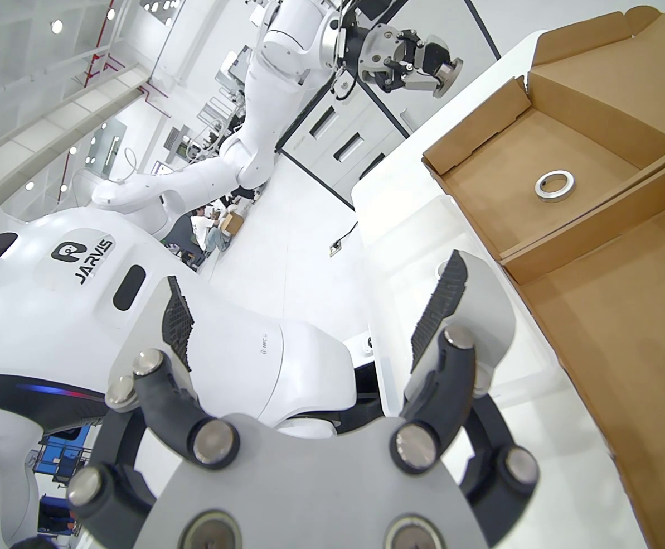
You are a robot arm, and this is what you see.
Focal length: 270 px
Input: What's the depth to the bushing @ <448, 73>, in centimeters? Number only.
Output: 35.6
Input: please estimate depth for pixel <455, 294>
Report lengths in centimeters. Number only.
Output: 8.8
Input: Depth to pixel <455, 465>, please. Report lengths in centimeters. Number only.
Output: 35.2
